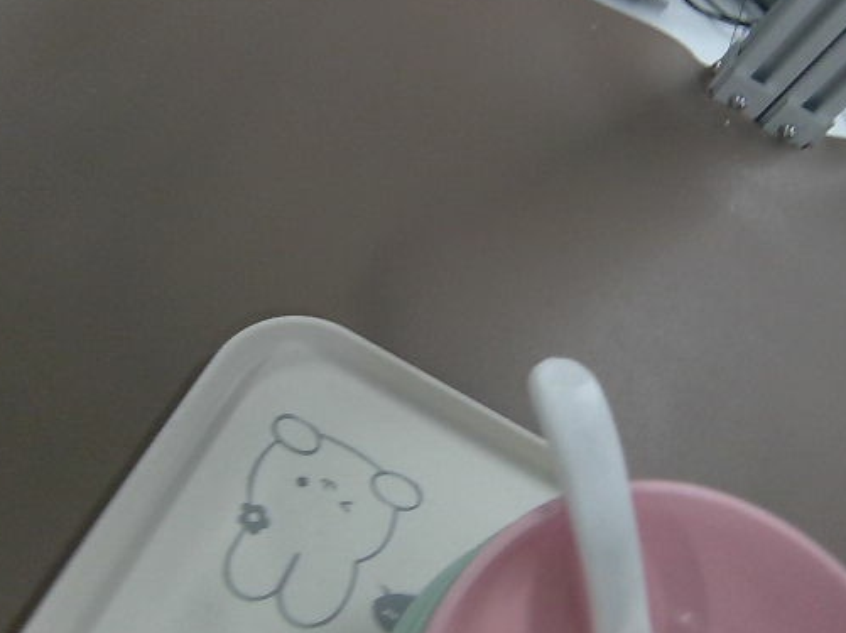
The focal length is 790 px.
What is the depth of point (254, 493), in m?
0.285
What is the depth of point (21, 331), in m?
0.289
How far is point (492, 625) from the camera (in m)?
0.196
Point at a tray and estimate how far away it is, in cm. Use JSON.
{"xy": [183, 557], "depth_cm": 26.8}
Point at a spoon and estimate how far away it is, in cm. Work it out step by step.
Position in the image: (595, 507)
Edge pixels: (574, 530), (636, 517)
Span in the image = √((636 - 574)² + (530 - 517)²) = 63 px
Real span ≈ 1.7 cm
Distance from the camera = focal length × real span / span in the image = 790 × 1.7 / 63 = 21.3 cm
